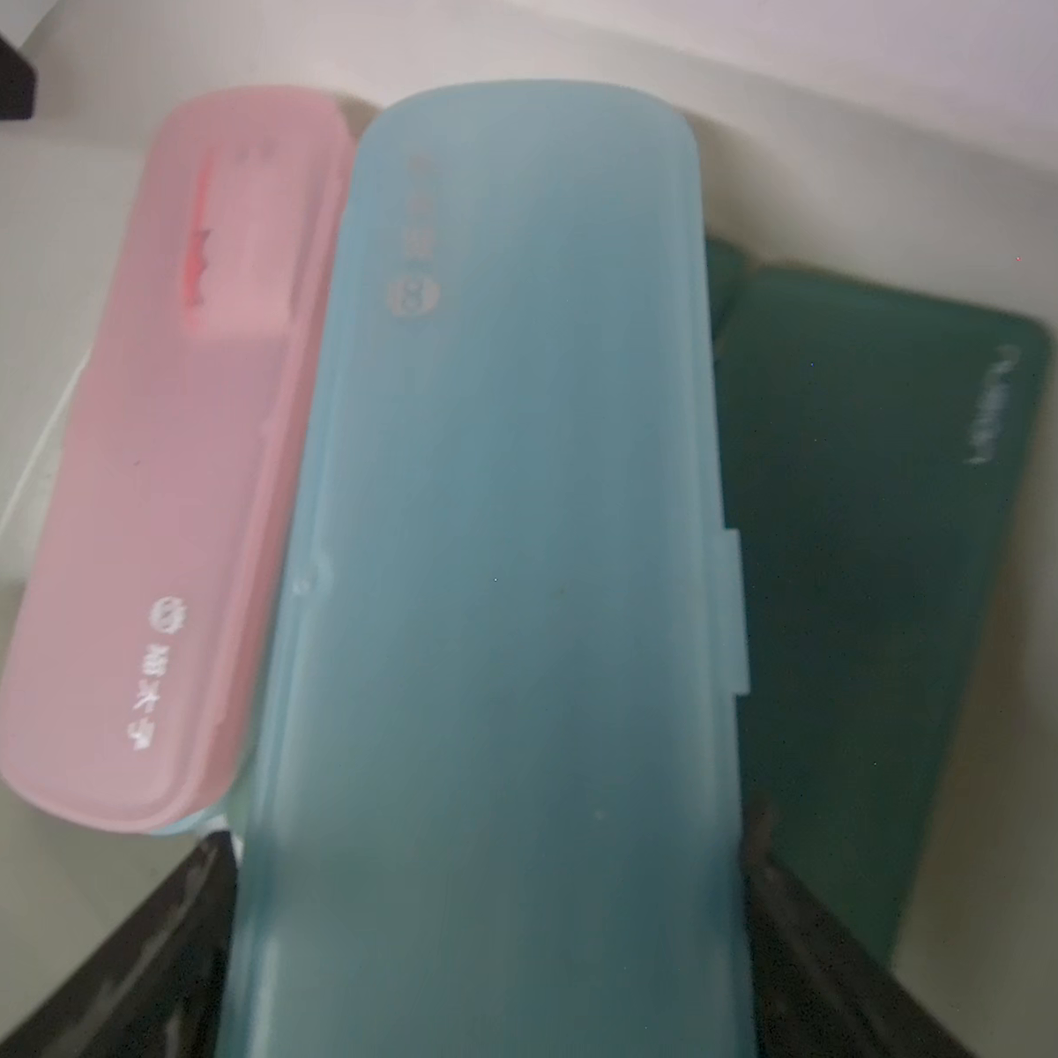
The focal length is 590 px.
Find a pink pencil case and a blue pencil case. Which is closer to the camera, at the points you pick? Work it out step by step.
Pink pencil case: at (181, 513), depth ~ 16.4 cm
Blue pencil case: at (511, 548), depth ~ 10.5 cm
Comparison: 10.5 < 16.4
Closer: blue pencil case
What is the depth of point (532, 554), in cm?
10.4
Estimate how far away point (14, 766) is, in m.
0.165
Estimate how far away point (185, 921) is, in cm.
7.7
